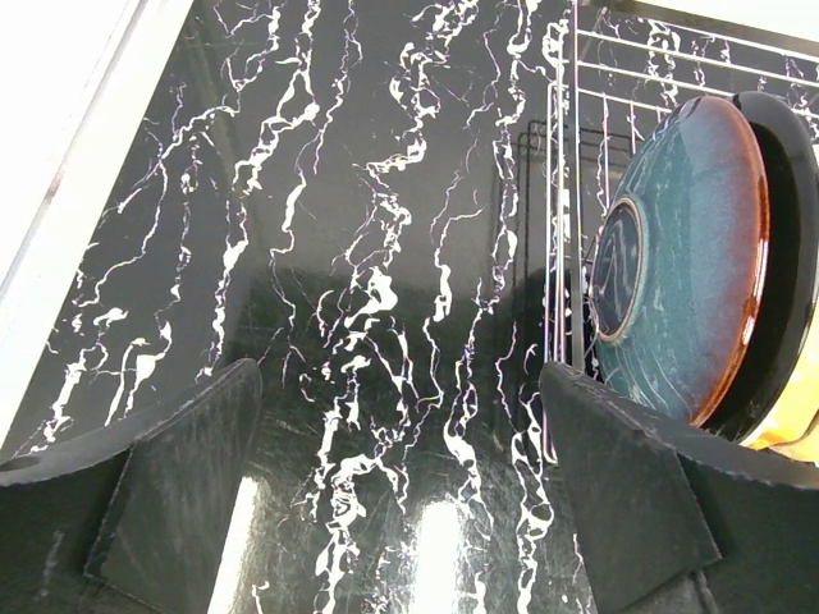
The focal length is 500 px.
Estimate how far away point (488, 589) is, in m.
0.354
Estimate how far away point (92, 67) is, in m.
0.478
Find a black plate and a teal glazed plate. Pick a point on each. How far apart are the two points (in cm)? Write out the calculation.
Black plate: at (796, 218), depth ≈ 22.0 cm
Teal glazed plate: at (678, 256), depth ≈ 25.1 cm
Offset in the image plane ≈ 3.9 cm
Depth offset = 25.1 − 22.0 = 3.1 cm
Straight-line distance = √(offset in the image plane² + depth offset²) = √(3.9² + 3.1²) = 5.0 cm
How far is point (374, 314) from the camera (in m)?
0.411
